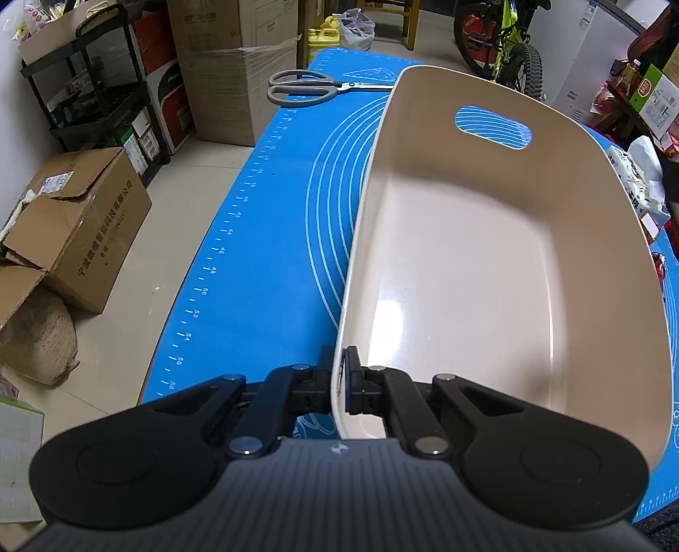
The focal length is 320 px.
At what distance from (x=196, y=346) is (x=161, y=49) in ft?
3.097

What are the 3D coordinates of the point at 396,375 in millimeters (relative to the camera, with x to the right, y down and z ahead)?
(18, 32, 98)

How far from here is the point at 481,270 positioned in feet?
0.842

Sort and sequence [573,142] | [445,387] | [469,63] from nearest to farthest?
[445,387]
[573,142]
[469,63]

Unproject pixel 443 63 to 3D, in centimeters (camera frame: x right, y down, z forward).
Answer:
(59.0, -124.7, 146.2)

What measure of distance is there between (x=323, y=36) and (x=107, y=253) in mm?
1201

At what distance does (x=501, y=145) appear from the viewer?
259 mm

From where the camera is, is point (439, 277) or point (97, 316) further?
point (97, 316)

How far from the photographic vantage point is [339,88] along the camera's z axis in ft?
1.239

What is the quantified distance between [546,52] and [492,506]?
187.2cm

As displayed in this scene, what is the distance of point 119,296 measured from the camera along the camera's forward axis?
0.687m

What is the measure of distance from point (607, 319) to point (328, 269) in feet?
0.758

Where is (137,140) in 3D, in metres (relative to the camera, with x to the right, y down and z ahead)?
(-0.626, -0.419, 0.751)

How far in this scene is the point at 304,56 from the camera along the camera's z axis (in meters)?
1.065

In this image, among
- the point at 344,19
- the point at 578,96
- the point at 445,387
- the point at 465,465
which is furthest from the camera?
the point at 344,19

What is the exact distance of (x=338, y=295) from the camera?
240mm

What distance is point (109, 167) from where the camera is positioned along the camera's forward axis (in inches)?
23.70

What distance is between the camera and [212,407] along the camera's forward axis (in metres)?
0.071

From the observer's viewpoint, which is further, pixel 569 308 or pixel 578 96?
pixel 578 96

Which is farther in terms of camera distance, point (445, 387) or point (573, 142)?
point (573, 142)

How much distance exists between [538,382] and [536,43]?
189.0cm

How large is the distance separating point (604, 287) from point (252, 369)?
281 mm

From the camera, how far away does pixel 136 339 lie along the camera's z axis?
64.1 centimetres
